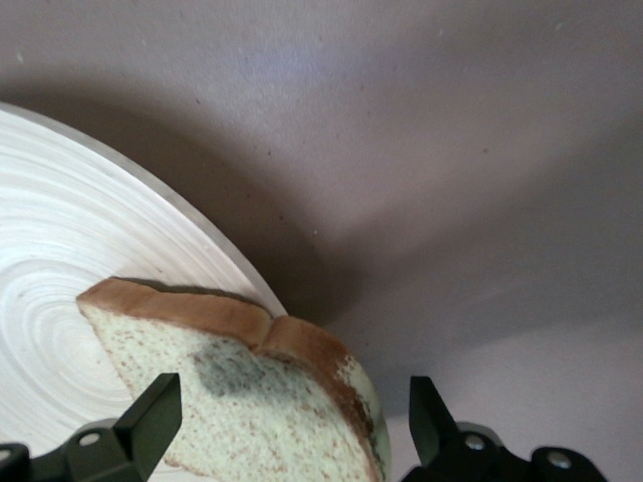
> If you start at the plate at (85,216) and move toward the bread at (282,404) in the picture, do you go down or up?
Down.
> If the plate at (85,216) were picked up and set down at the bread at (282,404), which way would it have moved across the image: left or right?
Right.
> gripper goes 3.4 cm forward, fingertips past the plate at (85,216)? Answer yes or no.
Yes.
